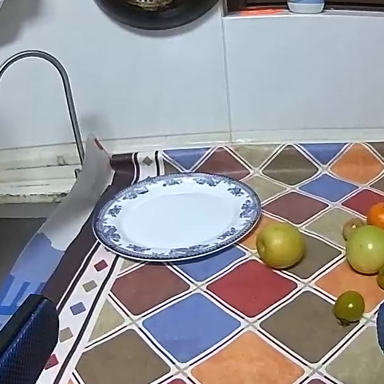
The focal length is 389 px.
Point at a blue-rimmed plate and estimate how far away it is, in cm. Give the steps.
Position in the image: (121, 213)
Edge pixels: (93, 226), (261, 209)
Size in the image = √((261 − 93)² + (226 − 209)²) = 169 px
Physical size ≈ 21.7 cm
Distance from the camera = focal length × physical size / size in the image = 389 × 21.7 / 169 = 49.9 cm
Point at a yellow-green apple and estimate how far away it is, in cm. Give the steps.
Position in the image: (281, 244)
Edge pixels: (258, 256), (302, 234)
Size in the image = √((302 − 258)² + (256 − 234)²) = 49 px
Physical size ≈ 5.1 cm
Distance from the camera = focal length × physical size / size in the image = 389 × 5.1 / 49 = 40.5 cm
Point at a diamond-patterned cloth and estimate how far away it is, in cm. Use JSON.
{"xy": [247, 364], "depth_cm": 29.2}
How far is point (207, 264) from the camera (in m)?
0.419
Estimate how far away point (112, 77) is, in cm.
59.6
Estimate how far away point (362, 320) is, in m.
0.321
